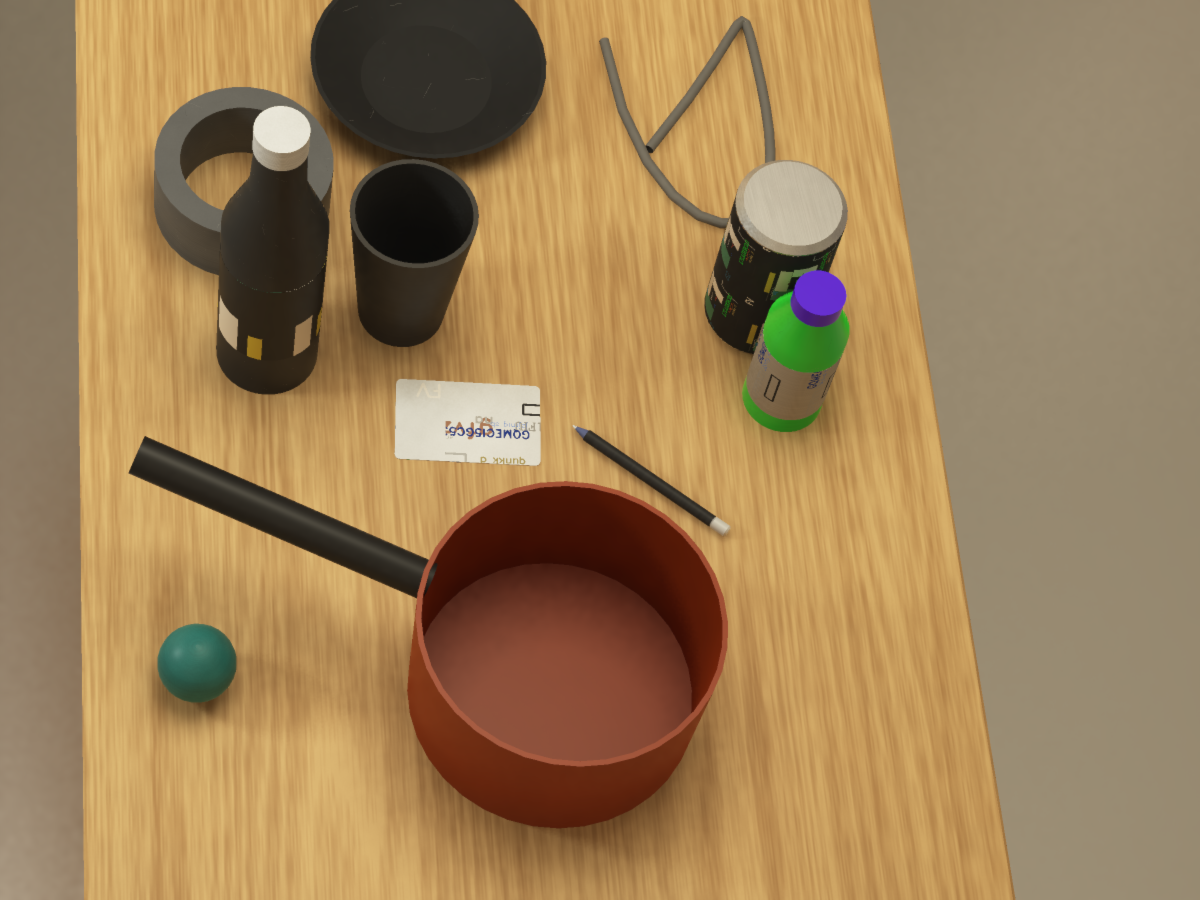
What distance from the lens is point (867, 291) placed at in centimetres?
187.2

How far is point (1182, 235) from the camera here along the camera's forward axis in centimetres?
270.4

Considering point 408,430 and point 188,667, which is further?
point 408,430

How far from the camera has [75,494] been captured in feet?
7.998

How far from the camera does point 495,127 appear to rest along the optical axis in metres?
1.875

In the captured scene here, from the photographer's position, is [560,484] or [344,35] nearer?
[560,484]

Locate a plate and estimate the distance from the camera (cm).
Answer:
(429, 72), 190.3 cm

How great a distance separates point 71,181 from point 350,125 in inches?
30.95

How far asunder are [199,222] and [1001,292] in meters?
1.052

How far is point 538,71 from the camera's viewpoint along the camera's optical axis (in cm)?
189.1

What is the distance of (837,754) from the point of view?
1.719m

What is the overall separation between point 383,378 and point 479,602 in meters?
0.158

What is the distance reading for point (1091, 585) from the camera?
2.520 m

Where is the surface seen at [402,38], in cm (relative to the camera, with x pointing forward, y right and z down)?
(191.3, -12.5, -26.0)

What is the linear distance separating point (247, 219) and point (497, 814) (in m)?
0.355

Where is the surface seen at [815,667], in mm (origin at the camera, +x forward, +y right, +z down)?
(1743, 124, 125)

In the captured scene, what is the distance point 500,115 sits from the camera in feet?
6.182

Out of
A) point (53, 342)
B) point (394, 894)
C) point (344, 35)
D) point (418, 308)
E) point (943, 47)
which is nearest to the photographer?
point (394, 894)
